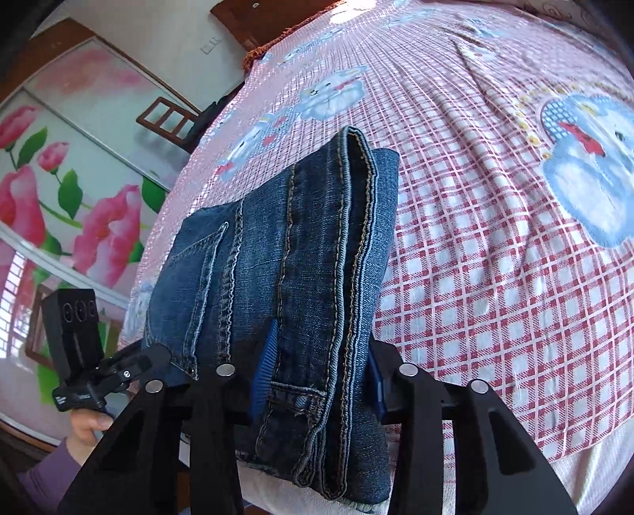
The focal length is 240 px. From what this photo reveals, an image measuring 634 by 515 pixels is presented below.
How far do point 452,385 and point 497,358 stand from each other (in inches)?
1.19

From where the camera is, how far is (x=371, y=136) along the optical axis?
182mm

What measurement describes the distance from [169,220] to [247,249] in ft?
1.348

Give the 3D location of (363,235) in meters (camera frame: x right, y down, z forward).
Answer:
(0.021, -0.013, 0.107)

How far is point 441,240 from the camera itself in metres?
0.115

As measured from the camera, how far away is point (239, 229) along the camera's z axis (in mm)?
161

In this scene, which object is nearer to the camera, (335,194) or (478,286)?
(478,286)

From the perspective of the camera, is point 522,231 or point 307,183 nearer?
point 522,231

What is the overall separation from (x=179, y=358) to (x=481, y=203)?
0.749ft

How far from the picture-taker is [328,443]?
0.265ft

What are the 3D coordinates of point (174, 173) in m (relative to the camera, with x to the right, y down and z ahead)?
(-1.018, -0.653, 1.442)

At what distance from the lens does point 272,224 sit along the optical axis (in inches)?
5.63

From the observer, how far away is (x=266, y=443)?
3.71 inches

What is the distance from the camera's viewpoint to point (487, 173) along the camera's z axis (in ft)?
0.361

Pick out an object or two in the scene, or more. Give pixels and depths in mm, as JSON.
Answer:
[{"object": "jeans", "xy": [301, 254], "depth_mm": 121}]

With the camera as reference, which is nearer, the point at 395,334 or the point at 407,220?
the point at 395,334

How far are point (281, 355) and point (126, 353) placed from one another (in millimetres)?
214

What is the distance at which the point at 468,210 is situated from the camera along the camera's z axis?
11.1 centimetres
